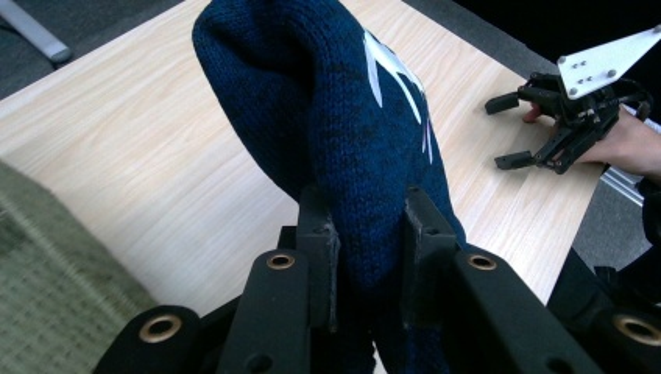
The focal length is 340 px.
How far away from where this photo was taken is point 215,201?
35.7 cm

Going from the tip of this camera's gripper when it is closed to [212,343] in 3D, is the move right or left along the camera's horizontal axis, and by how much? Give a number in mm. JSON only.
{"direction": "left", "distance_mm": 32}

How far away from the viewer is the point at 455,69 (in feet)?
1.630

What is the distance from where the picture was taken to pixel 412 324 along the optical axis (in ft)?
0.280

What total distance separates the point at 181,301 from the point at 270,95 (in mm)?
276

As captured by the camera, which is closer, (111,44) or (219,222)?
(219,222)

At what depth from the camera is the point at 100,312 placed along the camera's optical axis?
0.293 metres

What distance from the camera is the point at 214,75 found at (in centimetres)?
9.6

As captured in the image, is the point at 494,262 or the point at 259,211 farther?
the point at 259,211

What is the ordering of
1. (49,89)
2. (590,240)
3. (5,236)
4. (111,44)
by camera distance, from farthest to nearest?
(590,240) > (111,44) > (49,89) > (5,236)

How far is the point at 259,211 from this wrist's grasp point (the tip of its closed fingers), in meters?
0.260

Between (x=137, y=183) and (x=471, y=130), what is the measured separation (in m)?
0.410

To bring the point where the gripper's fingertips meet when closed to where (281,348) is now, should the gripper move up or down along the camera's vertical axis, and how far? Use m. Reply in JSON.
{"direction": "down", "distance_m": 0.017}

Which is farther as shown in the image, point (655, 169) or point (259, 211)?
point (655, 169)

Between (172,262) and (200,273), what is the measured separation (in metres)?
0.029

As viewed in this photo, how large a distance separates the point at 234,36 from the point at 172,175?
306mm

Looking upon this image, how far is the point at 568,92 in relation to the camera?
0.344m

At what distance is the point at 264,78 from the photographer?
10.1cm

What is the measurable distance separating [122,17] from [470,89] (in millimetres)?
1445

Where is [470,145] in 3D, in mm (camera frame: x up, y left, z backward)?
(54, -182, -440)

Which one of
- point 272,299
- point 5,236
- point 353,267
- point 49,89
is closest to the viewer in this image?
point 272,299

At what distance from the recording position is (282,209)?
0.364 metres

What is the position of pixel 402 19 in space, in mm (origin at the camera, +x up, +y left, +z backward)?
(263, -113, -527)

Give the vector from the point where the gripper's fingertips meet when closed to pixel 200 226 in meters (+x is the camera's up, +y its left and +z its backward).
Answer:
(-0.033, 0.142, -0.230)

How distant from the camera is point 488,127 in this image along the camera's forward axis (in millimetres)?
459

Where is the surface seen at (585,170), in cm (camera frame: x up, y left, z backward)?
(2.2, -33.9, -44.7)

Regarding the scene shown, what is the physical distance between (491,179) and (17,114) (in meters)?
0.551
